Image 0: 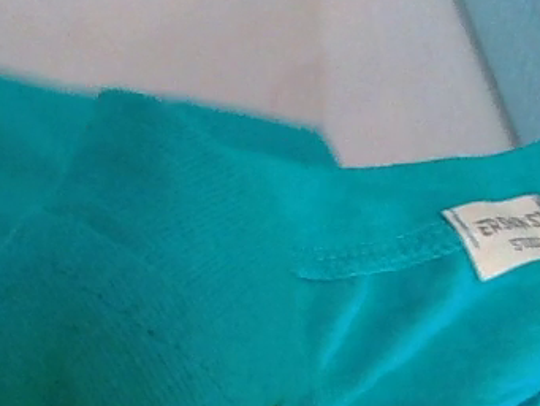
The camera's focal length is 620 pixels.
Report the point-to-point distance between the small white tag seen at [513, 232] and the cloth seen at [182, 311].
Roughly 4 inches.
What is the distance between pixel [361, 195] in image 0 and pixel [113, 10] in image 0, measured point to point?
Roughly 8 inches.
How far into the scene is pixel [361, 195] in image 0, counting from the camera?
Roughly 5 inches.
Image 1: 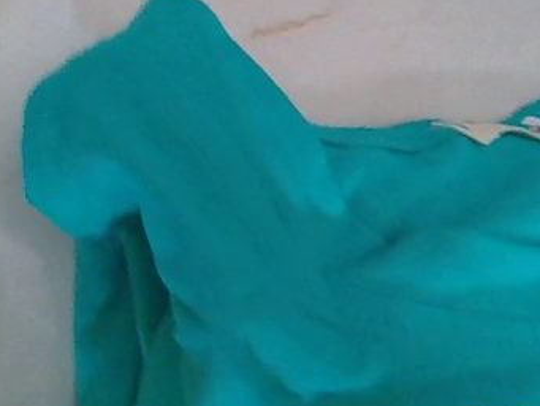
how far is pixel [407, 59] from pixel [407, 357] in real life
Roughly 4 inches.
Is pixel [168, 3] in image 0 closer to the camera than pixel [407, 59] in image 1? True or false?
False.
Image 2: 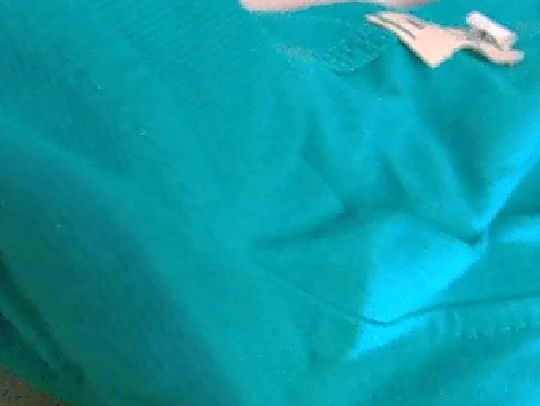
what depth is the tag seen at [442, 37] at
Roughly 6 inches.
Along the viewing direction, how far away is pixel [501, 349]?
Roughly 6 inches.
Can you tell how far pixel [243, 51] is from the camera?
Roughly 4 inches.
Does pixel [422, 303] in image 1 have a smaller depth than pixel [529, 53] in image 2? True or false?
True.
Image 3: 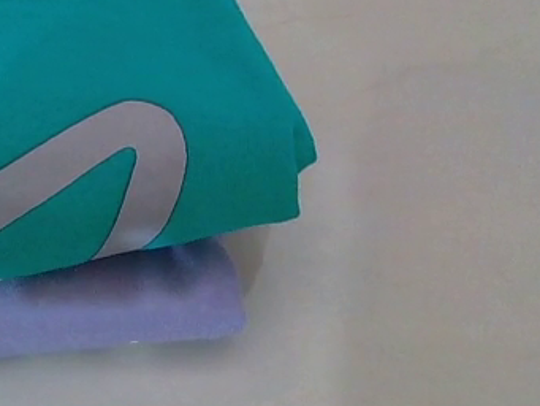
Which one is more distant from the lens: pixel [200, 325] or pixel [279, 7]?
Pixel [279, 7].
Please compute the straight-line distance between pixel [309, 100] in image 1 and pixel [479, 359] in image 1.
Roughly 3 inches.
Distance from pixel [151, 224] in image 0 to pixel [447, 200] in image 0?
Roughly 4 inches.
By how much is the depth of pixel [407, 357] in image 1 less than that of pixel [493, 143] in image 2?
1 inch.
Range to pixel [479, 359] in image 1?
Roughly 5 inches.
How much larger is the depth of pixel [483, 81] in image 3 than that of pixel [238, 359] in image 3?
Roughly 4 inches.
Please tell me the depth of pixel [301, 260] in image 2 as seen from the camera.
Roughly 4 inches.
